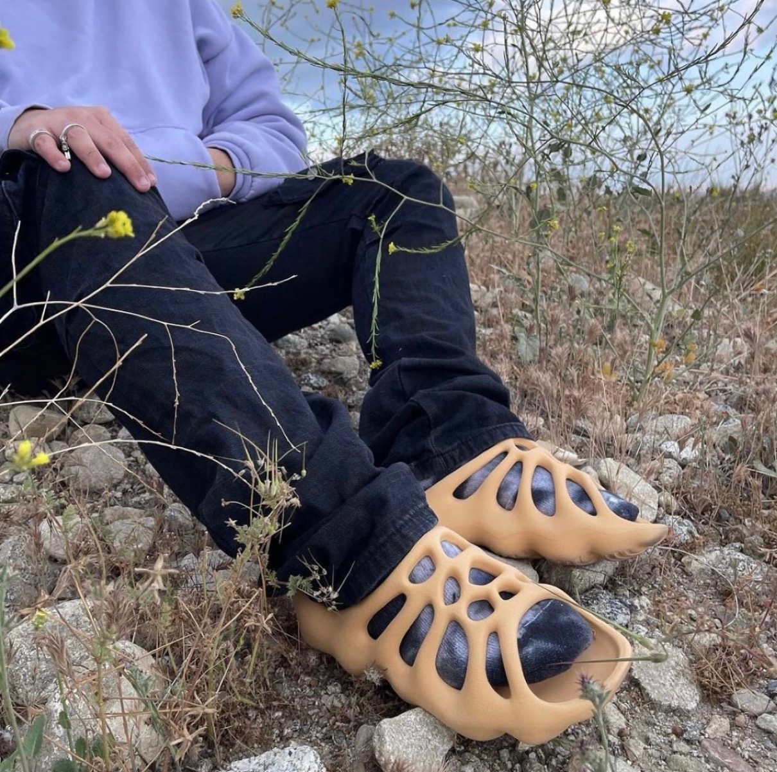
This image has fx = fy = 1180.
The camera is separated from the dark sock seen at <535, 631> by 39 inches.
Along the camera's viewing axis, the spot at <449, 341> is 49 inches out.
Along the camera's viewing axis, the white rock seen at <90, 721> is 35 inches out.
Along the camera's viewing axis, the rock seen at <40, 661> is 38 inches out.
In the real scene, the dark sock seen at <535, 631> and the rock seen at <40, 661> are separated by 16 inches, point to point.
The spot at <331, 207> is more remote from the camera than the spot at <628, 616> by 11 inches.
